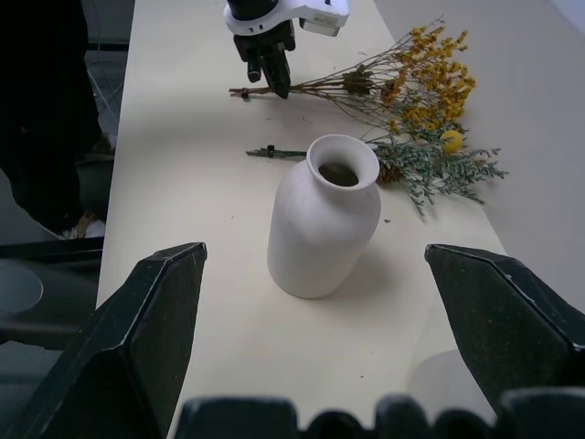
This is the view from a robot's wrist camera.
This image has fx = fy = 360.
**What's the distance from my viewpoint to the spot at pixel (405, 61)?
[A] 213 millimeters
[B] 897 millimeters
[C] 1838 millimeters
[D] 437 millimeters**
D

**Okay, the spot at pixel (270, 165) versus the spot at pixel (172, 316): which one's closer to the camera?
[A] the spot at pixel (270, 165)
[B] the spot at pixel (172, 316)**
B

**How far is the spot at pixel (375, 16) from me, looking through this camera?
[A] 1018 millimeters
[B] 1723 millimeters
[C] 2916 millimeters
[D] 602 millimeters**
D

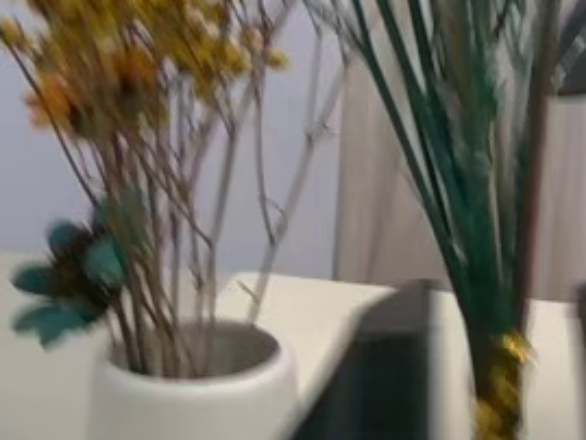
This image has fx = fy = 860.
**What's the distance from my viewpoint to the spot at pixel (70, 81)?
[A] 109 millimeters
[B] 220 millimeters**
B

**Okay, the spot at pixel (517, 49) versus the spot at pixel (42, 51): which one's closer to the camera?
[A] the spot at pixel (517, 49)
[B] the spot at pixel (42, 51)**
A

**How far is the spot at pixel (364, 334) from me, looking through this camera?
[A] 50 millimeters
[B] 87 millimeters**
B

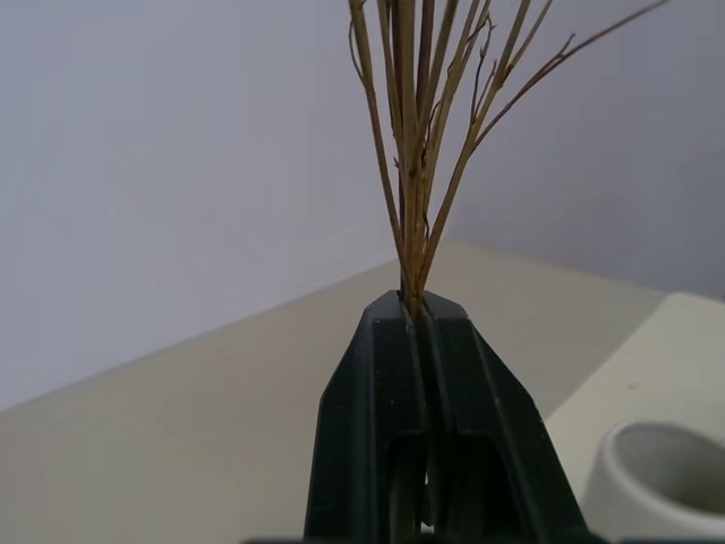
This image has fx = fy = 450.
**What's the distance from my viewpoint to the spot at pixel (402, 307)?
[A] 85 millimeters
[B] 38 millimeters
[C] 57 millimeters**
A

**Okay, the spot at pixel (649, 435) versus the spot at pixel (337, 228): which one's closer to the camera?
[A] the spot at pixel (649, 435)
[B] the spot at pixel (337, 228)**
A

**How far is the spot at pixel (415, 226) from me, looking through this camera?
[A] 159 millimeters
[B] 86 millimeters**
B

